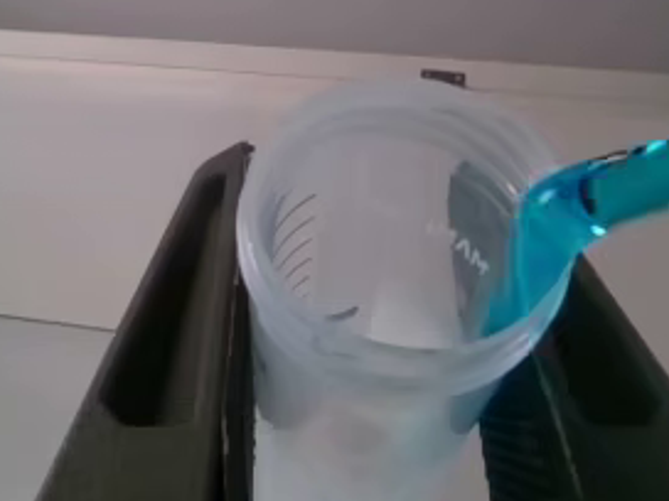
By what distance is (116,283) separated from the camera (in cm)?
108.5

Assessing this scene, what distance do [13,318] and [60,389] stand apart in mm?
139

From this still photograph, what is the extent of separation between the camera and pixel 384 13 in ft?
3.275

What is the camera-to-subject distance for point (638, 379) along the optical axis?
8.7cm

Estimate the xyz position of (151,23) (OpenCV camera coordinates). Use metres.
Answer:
(-0.253, -0.313, 1.064)

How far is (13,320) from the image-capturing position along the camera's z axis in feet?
3.949

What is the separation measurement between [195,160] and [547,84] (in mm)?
385

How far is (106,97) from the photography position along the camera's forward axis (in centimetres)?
85.7

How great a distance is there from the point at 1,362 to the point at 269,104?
0.665 metres

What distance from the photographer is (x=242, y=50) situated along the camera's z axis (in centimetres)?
82.0

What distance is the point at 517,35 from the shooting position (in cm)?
98.7

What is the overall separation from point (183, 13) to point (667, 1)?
1.980ft

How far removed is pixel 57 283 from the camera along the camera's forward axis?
1.118 m

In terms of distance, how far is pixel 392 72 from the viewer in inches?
31.19

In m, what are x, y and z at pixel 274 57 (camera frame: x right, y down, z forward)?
(-0.063, -0.199, 0.808)

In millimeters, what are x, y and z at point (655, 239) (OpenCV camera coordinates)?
(333, -13, 853)
